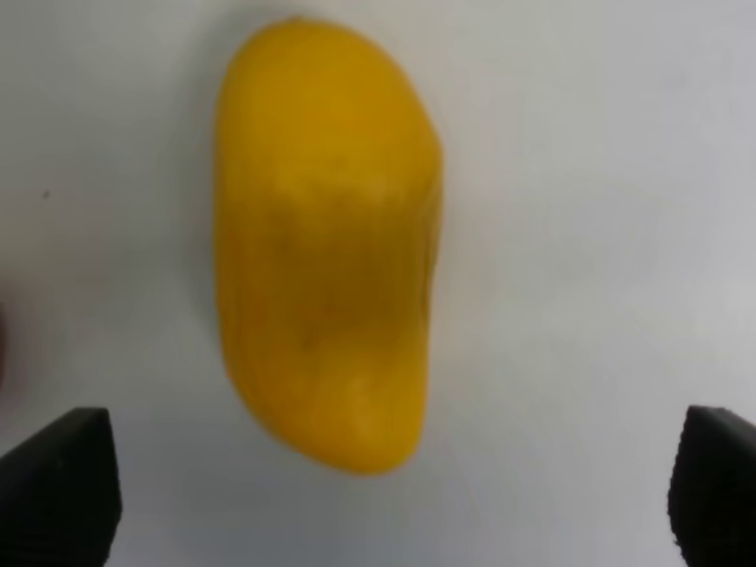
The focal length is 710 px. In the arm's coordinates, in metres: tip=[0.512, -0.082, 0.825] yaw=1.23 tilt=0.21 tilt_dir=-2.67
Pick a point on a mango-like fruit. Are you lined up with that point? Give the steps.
Mango-like fruit: pixel (328, 148)
Spot straight below the gripper: (439, 313)
Error right in the picture ≈ -0.025 m
Error up in the picture ≈ 0.050 m
Picture right, in the arm's axes = (cos(yaw), sin(yaw)) = (cos(1.23), sin(1.23)) = (0.334, 0.942)
Picture up, in the arm's axes = (-sin(yaw), cos(yaw)) = (-0.942, 0.334)
Move = error right * picture right + error up * picture up = -0.025 * (0.334, 0.942) + 0.050 * (-0.942, 0.334) = (-0.055, -0.007) m
New position = tip + move = (0.512, -0.082) + (-0.055, -0.007) = (0.457, -0.089) m
Length of the move = sqrt((-0.055)^2 + (-0.007)^2) = 0.055 m
Lined up (within 0.02 m)? 0.055 >= 0.02, so no
